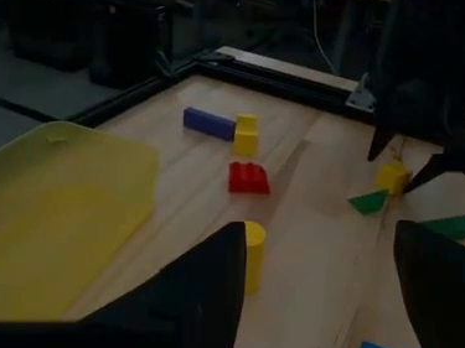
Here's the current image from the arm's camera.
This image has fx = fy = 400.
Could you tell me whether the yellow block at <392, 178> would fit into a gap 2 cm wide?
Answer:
no
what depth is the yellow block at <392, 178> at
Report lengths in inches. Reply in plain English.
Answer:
From the viewpoint of this photo, the yellow block at <392, 178> is 19.1 in away.
